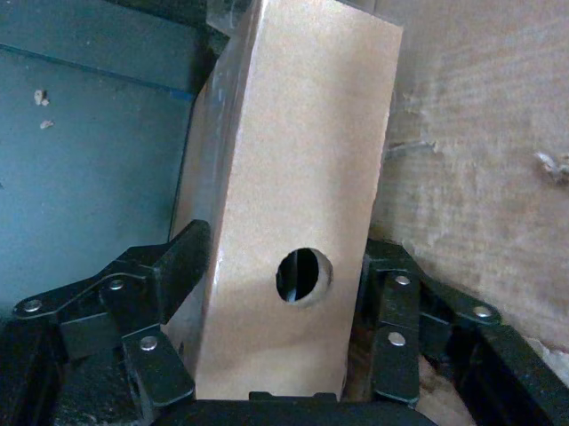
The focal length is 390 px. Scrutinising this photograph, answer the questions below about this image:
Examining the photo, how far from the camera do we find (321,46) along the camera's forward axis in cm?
12.3

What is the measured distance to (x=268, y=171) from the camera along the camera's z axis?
0.12 m

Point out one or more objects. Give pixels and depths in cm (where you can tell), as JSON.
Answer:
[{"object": "carton wall", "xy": [492, 177]}, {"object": "box", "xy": [298, 160], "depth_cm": 12.3}]

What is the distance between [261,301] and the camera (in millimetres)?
122

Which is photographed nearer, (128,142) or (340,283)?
(340,283)

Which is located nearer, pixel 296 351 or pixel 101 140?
pixel 296 351

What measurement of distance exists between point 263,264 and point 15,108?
0.22 m

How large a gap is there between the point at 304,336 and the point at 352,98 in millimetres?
79

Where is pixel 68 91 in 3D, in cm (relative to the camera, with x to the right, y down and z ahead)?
(-14.2, -8.0, 24.3)

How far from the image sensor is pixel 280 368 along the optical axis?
0.411 feet

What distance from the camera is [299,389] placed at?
12.7cm

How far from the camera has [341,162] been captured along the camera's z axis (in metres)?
0.13

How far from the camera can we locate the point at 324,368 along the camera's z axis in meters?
0.13

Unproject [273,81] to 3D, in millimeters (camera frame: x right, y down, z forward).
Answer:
(-4, -40, 119)

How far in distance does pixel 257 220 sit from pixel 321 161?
1.11 inches

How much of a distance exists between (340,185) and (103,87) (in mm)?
200

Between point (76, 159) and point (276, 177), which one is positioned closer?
point (276, 177)

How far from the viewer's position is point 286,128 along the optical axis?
12.2cm
